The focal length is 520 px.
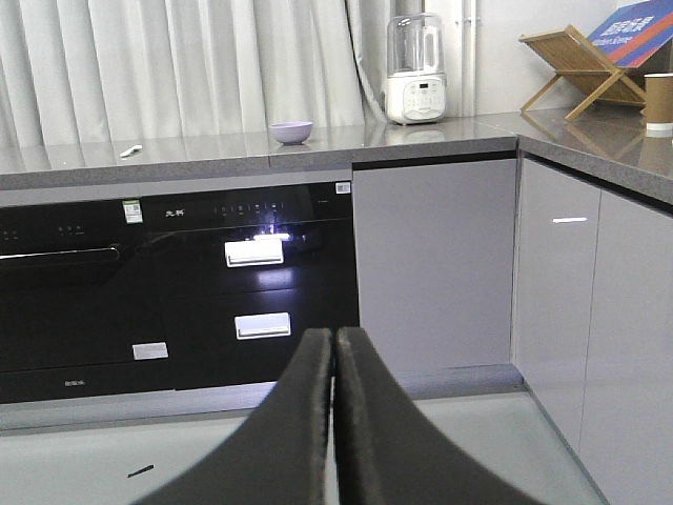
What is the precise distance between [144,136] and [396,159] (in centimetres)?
109.5

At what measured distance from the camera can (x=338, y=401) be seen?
0.329ft

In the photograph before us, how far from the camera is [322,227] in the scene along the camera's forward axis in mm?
1502

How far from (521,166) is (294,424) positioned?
147.6cm

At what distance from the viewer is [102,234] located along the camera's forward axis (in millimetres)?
1480

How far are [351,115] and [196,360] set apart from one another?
1059 mm

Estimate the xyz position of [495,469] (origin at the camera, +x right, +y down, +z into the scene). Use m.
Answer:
(0.419, 0.611, 1.377)

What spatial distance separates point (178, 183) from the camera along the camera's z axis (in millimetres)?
1443

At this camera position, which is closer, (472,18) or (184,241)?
(184,241)

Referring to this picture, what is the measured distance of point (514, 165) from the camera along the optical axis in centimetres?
146.2

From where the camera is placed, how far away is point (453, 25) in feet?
6.266

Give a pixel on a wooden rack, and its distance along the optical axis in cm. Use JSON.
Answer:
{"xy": [572, 68], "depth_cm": 174.6}

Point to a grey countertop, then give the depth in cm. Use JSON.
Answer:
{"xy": [210, 159], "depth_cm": 142.0}

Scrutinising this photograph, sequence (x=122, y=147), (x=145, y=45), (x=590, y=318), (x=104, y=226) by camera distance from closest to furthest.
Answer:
(x=590, y=318) → (x=104, y=226) → (x=122, y=147) → (x=145, y=45)

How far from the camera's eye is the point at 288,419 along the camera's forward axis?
7.9 cm

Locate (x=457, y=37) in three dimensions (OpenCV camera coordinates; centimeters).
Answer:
(44.8, -72.5, 192.2)

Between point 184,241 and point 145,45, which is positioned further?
point 145,45

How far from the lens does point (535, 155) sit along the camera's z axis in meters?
1.383

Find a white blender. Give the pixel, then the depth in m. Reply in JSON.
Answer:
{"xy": [414, 68], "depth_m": 1.863}

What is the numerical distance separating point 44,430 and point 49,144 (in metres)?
1.041
